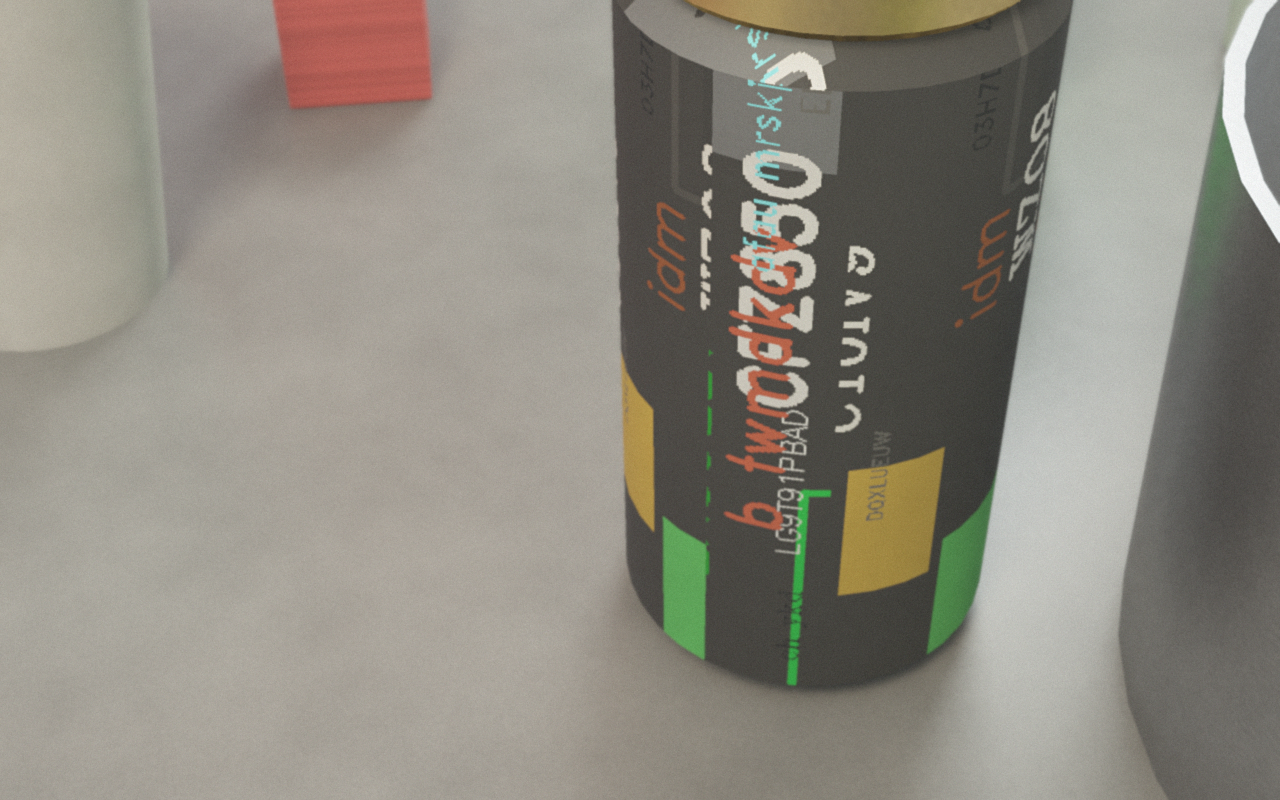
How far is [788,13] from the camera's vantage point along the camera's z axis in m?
0.239

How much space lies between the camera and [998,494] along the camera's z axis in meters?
0.369

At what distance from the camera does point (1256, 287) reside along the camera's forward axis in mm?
249

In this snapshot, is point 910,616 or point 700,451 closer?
point 700,451

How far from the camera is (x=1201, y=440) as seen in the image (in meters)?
0.276

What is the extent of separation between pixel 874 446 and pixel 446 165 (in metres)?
0.213

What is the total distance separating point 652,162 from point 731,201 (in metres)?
0.016

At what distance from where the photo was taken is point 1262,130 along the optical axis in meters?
0.315

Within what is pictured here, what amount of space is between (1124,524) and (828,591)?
8.7 centimetres

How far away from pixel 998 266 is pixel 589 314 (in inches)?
6.23

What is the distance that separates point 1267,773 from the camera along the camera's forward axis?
27.5cm

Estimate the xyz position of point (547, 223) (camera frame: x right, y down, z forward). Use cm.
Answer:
(-2.3, -4.4, 44.5)

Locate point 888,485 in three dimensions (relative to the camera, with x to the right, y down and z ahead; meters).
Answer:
(0.041, 0.014, 0.292)

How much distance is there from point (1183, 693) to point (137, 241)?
0.821 ft

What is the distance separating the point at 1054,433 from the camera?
0.383m

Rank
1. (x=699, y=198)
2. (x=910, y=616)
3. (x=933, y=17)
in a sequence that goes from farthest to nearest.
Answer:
(x=910, y=616), (x=699, y=198), (x=933, y=17)

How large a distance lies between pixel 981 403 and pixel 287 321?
0.187m

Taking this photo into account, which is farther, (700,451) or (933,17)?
(700,451)

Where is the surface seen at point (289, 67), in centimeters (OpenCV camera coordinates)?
(-9.5, -9.0, 47.9)

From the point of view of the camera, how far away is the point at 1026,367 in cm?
40.0

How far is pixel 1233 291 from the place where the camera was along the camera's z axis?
25.8cm

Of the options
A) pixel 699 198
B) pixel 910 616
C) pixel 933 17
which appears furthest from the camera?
pixel 910 616

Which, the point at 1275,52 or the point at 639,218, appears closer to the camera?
the point at 639,218
